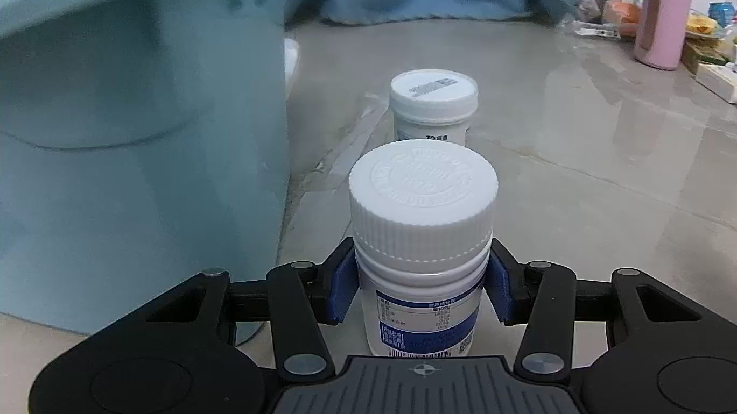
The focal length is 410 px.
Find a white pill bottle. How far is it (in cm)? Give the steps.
Position in the image: (423, 199)
Endpoints: (355, 248), (489, 248)
Size in pixels = 489 - 355 = 134 px
Actual size ≈ 3.8 cm
Distance from the camera = focal length * actual size / size in pixels = 410 * 3.8 / 134 = 11.6 cm
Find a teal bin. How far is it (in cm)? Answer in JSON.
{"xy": [145, 172], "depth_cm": 10.1}
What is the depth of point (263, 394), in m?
0.052
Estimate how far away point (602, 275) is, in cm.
21.1
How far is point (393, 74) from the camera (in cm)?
47.2
